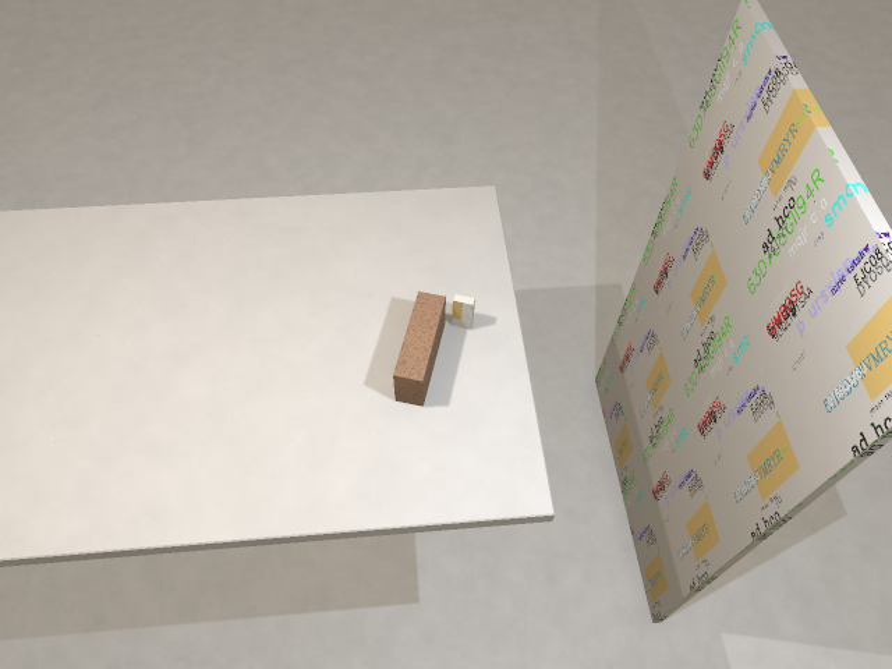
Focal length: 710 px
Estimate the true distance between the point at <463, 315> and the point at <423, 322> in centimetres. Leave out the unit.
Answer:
8.7
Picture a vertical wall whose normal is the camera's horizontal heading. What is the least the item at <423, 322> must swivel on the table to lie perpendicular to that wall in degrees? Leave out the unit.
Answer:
11
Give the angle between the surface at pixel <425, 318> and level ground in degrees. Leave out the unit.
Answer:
0
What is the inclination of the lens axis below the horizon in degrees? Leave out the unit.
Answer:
56
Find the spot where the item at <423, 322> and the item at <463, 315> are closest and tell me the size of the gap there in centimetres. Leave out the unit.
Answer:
1.1
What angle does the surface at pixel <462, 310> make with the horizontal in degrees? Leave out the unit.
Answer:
89
